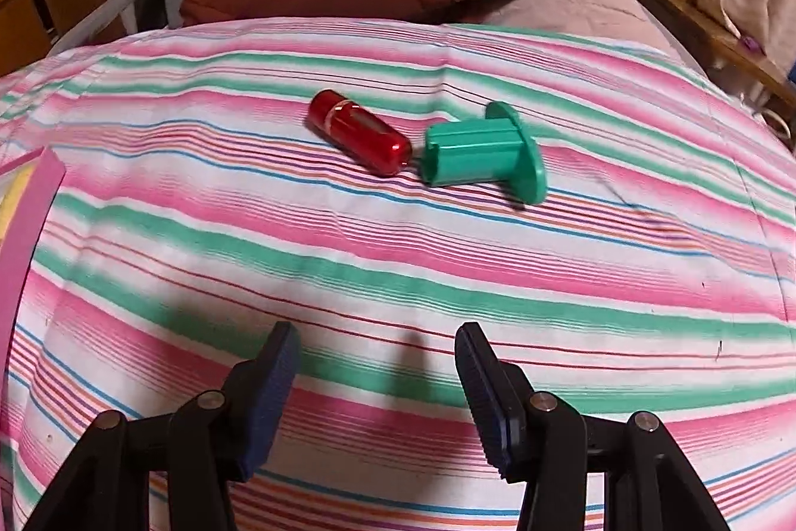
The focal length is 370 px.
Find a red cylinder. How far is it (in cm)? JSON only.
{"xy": [359, 134], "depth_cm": 20.0}
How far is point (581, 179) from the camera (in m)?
0.212
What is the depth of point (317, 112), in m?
0.211
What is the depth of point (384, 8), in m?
0.374
